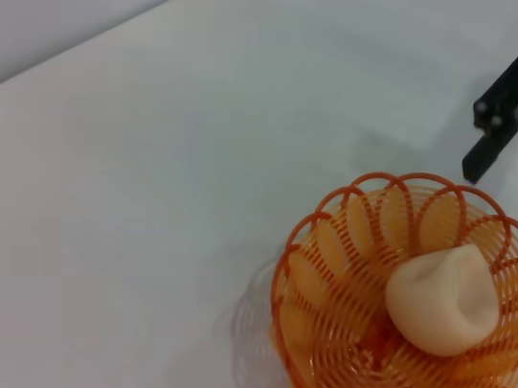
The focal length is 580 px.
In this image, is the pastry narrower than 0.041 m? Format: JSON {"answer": false}
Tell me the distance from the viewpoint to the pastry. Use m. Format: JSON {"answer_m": 0.306}
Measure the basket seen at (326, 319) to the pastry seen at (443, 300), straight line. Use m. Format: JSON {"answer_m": 0.064}
